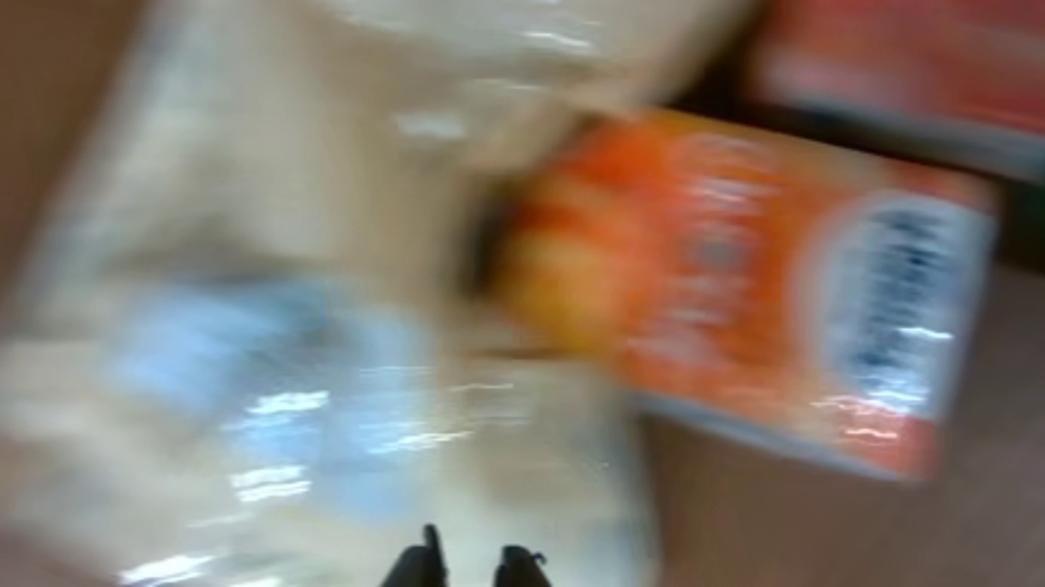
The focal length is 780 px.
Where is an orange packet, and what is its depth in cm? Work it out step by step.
Position in the image: (739, 259)
Endpoints: (703, 424), (772, 132)
Size in the image = √((772 - 703)² + (424 - 132)²) = 300 px
Real size ≈ 5.2 cm
Depth = focal length · real size / size in the image = 780 · 5.2 / 300 = 13.5 cm
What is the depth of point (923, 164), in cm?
14.1
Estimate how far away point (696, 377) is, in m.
0.137
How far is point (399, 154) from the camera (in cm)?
16.3
